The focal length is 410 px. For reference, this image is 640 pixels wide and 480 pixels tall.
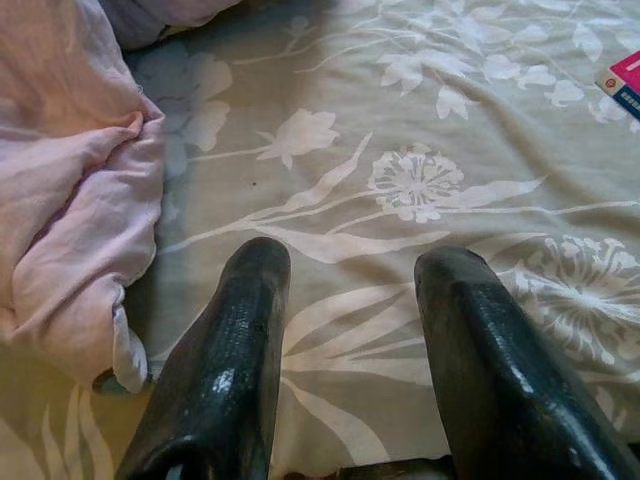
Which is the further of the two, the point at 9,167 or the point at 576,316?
the point at 576,316

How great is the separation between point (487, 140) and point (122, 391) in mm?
255

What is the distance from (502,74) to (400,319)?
0.649 feet

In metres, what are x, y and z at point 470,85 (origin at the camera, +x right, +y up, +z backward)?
(0.104, 0.108, -0.282)

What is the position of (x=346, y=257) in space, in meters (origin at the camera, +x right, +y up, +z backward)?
(0.013, -0.011, -0.227)

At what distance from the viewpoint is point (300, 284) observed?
22.0 centimetres

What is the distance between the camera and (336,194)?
244 mm

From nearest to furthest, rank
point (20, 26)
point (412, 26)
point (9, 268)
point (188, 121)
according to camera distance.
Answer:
point (9, 268), point (20, 26), point (188, 121), point (412, 26)

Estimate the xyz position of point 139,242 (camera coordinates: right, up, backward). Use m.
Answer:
(-0.089, -0.002, -0.195)

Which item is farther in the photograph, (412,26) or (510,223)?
(412,26)

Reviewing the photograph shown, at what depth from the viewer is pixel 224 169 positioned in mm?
249

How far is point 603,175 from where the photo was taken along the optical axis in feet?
0.82

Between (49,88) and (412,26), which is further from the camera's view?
(412,26)

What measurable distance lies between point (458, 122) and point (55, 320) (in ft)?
0.82

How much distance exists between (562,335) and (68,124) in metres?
0.28

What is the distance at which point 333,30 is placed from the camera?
30.0 centimetres

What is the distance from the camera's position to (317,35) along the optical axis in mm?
297

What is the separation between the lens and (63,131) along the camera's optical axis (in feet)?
0.67

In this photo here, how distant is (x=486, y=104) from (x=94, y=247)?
254mm

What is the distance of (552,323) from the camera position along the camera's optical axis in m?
0.21

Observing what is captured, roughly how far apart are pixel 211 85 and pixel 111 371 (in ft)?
0.63

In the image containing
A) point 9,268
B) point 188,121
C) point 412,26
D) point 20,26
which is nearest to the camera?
point 9,268

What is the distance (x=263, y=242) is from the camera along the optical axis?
0.10 m
